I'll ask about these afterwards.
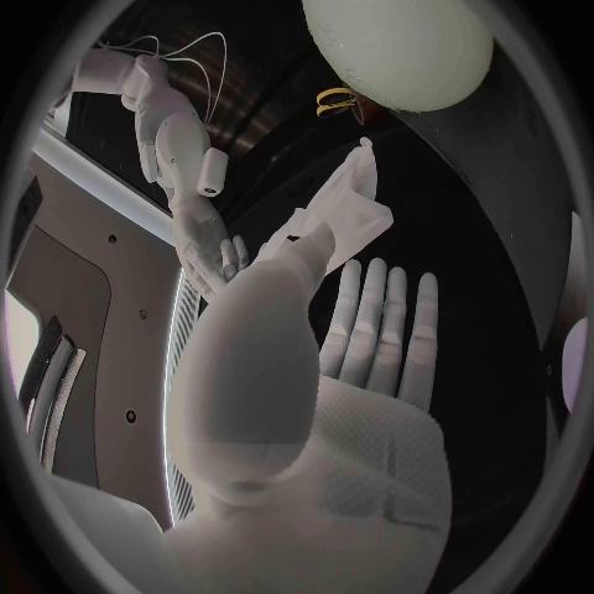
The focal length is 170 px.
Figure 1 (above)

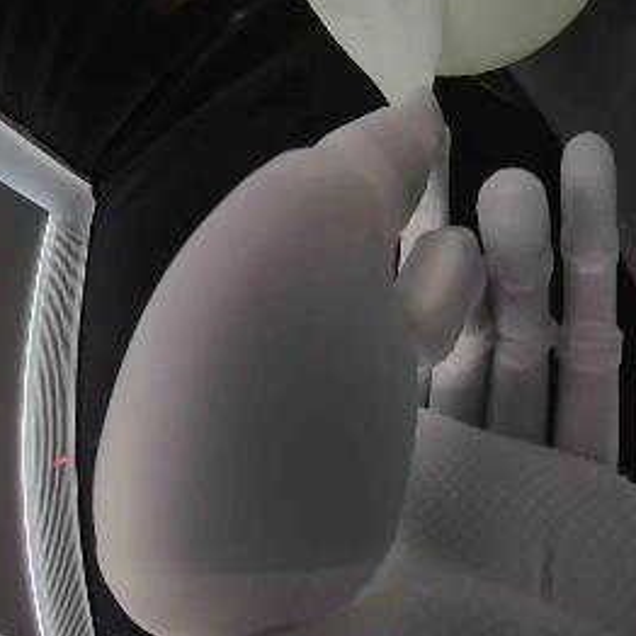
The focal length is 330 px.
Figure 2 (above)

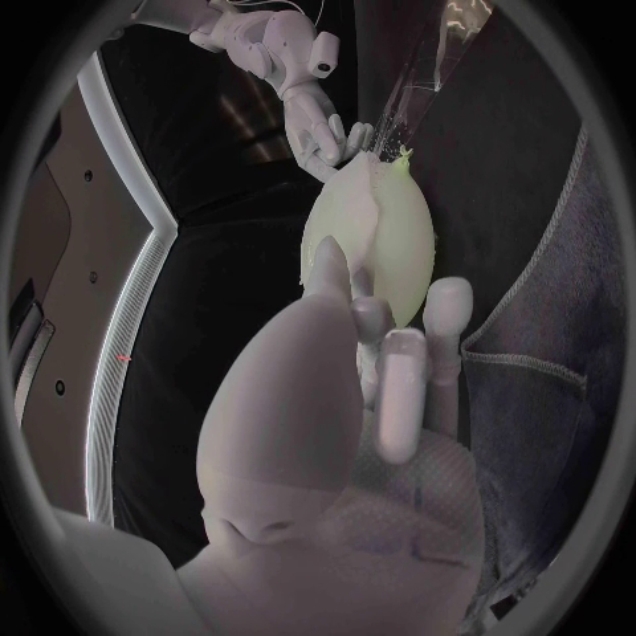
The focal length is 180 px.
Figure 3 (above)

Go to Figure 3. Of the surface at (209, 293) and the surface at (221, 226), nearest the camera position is the surface at (209, 293).
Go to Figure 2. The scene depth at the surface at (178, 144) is 903 millimetres.
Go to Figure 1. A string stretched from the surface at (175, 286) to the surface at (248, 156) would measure 888 millimetres.
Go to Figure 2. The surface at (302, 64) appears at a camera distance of 697 millimetres.
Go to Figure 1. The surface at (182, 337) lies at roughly 1037 millimetres from the camera.
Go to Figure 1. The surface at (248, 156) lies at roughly 847 millimetres from the camera.
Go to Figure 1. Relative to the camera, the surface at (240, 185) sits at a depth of 966 millimetres.
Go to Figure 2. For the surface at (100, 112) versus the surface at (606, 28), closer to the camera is the surface at (606, 28).
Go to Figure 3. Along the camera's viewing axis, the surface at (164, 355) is 717 millimetres out.
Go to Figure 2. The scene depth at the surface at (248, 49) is 783 millimetres.
